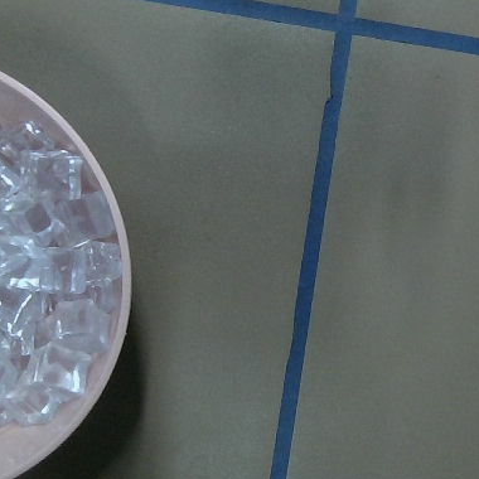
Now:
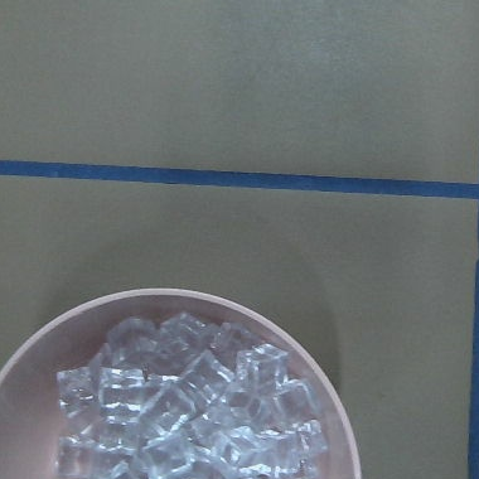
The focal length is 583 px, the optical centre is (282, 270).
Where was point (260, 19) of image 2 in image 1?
out of view
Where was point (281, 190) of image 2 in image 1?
out of view
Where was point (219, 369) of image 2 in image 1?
[5, 174]
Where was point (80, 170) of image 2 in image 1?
out of view
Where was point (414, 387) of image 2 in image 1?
[244, 233]
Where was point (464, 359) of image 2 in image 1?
[301, 208]
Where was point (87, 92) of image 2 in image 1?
out of view
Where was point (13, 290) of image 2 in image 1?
out of view
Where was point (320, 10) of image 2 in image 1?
out of view
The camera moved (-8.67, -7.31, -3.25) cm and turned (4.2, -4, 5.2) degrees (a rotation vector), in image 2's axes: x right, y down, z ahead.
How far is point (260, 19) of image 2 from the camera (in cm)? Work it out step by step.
In image 1: out of view, so can't triangulate
Estimated depth ~ 39.7 cm
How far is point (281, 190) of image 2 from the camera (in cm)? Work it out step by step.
In image 1: out of view, so can't triangulate
Estimated depth ~ 39.4 cm
